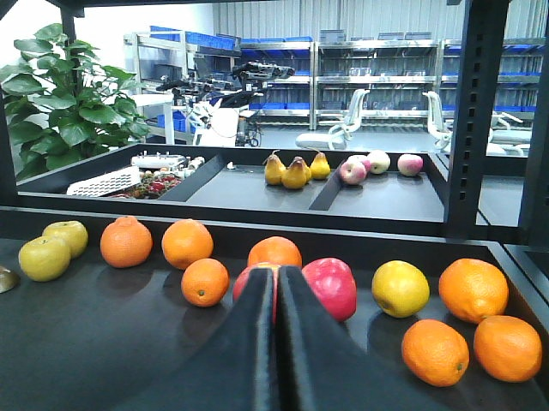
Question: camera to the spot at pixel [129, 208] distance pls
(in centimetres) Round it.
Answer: 98 centimetres.

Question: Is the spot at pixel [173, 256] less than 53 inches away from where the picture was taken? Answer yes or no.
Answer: Yes.

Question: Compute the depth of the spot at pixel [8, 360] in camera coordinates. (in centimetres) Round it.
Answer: 55 centimetres.

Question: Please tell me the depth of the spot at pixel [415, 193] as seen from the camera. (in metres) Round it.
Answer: 1.24 metres.

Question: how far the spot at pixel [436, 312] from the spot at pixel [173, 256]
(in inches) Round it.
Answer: 17 inches.

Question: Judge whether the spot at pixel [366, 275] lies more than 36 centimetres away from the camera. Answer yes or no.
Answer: Yes.

